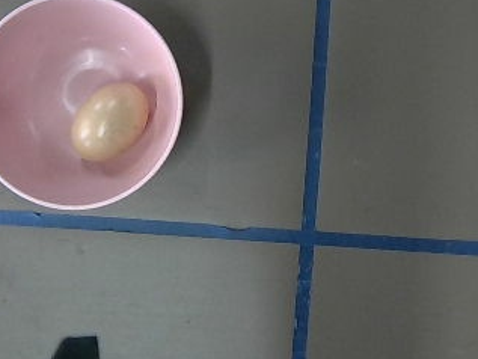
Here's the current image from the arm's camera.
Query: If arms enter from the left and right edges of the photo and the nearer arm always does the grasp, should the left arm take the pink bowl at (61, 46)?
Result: yes
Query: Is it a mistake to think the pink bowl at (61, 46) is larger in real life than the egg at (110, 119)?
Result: no
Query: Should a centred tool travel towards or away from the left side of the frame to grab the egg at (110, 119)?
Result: towards
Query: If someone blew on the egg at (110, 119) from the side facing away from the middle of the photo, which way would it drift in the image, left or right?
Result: right
